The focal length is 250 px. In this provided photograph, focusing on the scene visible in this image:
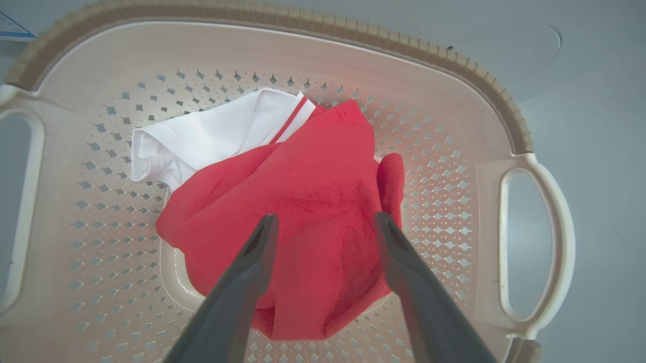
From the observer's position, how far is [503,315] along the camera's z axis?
126mm

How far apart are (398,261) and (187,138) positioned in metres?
0.16

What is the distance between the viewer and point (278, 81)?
0.16 metres

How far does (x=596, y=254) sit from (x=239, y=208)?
1.540 feet

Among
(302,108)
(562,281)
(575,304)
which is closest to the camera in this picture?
(562,281)

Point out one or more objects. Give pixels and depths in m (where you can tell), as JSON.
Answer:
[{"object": "red cloth", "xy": [303, 212], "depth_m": 0.124}, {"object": "basket", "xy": [353, 38]}]

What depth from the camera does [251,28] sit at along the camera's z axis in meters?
0.12

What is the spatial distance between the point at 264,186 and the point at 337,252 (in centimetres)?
5.0

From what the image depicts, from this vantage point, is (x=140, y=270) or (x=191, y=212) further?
(x=140, y=270)

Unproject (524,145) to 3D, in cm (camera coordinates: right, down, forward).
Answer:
(10.3, -1.7, 12.3)

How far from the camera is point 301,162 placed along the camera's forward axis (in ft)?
0.41

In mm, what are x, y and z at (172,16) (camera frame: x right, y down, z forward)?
(-74, -79, 114)

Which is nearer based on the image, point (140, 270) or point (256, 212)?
point (256, 212)

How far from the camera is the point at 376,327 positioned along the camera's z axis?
193 mm

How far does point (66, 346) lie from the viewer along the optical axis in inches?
5.04

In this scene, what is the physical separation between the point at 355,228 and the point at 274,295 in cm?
5.4

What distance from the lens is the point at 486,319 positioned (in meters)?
0.13

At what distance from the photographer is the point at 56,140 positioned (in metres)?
0.13
